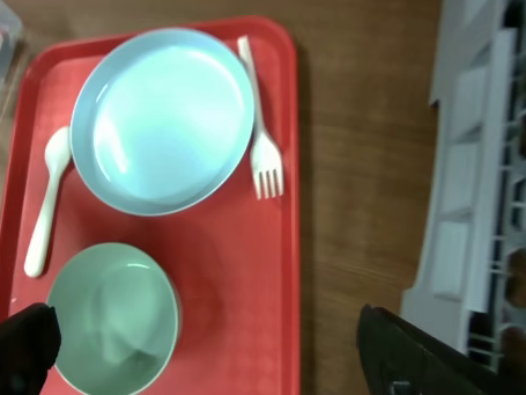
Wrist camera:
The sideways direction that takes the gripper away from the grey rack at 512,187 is left.
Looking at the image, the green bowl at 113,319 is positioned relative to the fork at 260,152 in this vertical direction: down.
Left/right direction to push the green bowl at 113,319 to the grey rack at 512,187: right.
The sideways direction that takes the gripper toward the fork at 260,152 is right.
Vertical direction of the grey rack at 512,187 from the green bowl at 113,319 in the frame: up
